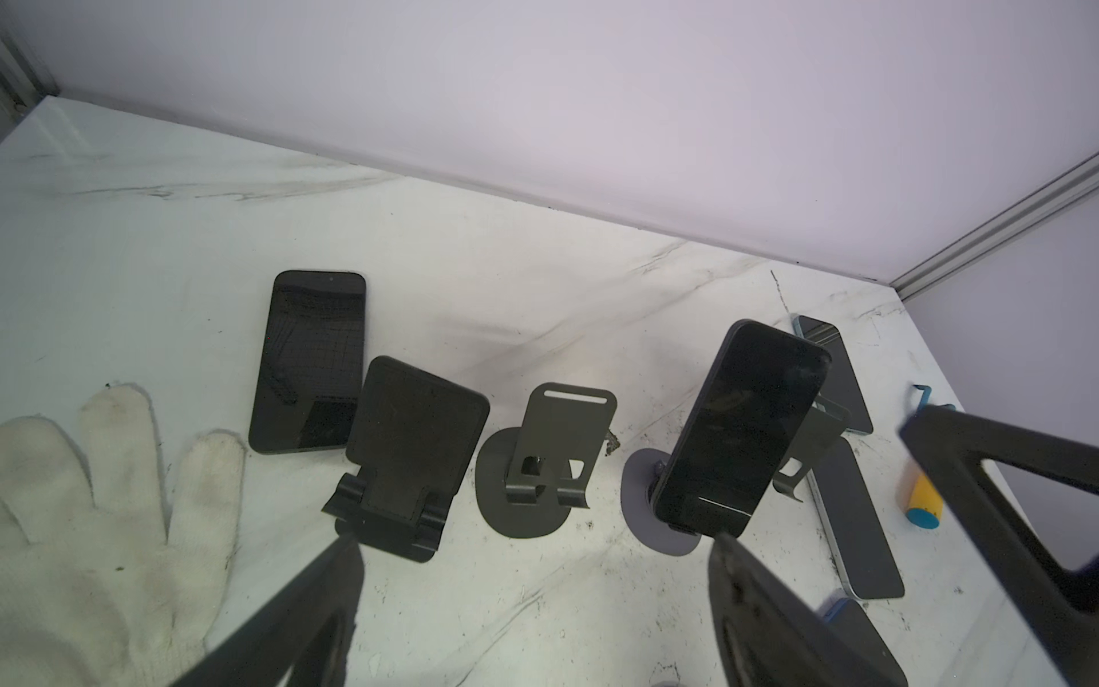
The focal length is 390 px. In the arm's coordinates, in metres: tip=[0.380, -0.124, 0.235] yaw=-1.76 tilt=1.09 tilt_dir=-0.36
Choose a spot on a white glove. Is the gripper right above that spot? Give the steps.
White glove: pixel (113, 536)
Where the gripper would land: (447, 596)
Error right in the image: about -0.195 m
Error up in the image: about 0.026 m
Image right, in the arm's axes = (cos(yaw), sin(yaw)) = (cos(-1.76), sin(-1.76)) = (-0.188, -0.982)
Image up, in the arm's axes = (-sin(yaw), cos(yaw)) = (0.982, -0.188)
Move = error right * image right + error up * image up = -0.195 * (-0.188, -0.982) + 0.026 * (0.982, -0.188) = (0.062, 0.187) m
Goal = tip + move = (0.380, -0.124) + (0.062, 0.187) = (0.442, 0.063) m
Length of the move = sqrt(0.062^2 + 0.187^2) = 0.197 m
Lined up (within 0.02 m)? 0.197 >= 0.02, so no
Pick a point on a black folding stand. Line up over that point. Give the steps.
Black folding stand: pixel (409, 458)
Where the gripper would land: (447, 596)
Error right in the image: about -0.039 m
Error up in the image: about 0.060 m
Image right, in the arm's axes = (cos(yaw), sin(yaw)) = (cos(-1.76), sin(-1.76)) = (-0.188, -0.982)
Image up, in the arm's axes = (-sin(yaw), cos(yaw)) = (0.982, -0.188)
Move = error right * image right + error up * image up = -0.039 * (-0.188, -0.982) + 0.060 * (0.982, -0.188) = (0.066, 0.027) m
Goal = tip + move = (0.380, -0.124) + (0.066, 0.027) = (0.446, -0.097) m
Length of the move = sqrt(0.066^2 + 0.027^2) = 0.071 m
Lined up to begin with (within 0.02 m)? 0.071 >= 0.02, so no
